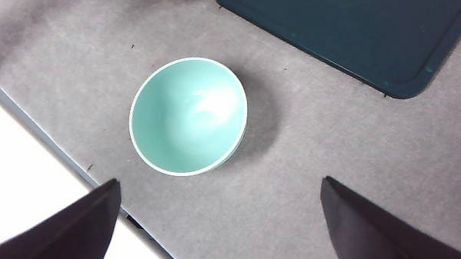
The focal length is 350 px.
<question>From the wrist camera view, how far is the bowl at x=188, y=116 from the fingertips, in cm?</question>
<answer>The gap is 26.9 cm.</answer>
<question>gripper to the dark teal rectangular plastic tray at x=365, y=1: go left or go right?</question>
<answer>right</answer>
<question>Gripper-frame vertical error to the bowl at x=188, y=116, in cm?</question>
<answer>You'd move 8.0 cm down.</answer>
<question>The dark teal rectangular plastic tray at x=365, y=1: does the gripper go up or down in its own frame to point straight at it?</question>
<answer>Move the gripper up.</answer>
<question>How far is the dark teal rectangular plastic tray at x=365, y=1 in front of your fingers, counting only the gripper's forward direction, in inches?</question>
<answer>Something like 11.4 in.</answer>
